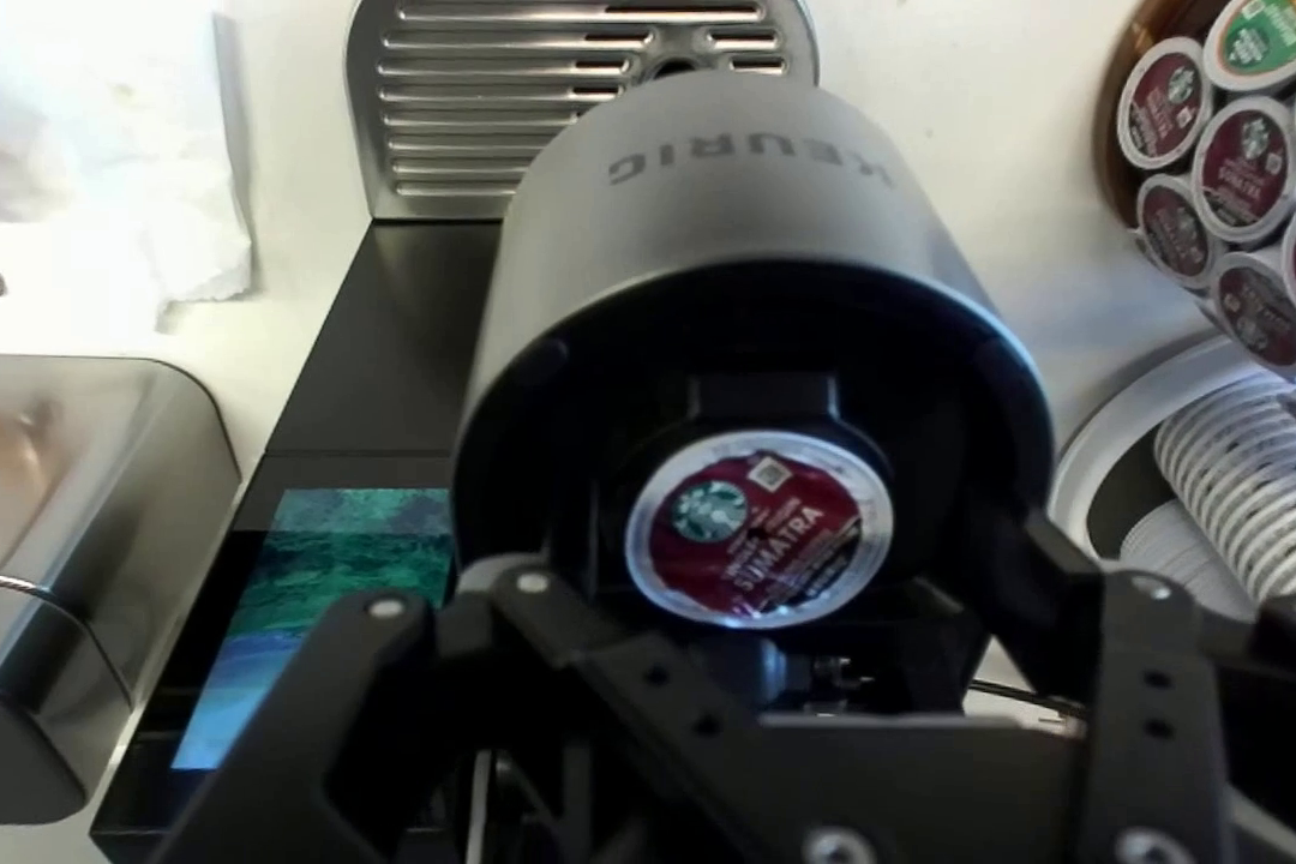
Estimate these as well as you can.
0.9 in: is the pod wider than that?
Yes
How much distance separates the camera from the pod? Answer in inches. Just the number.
6.7
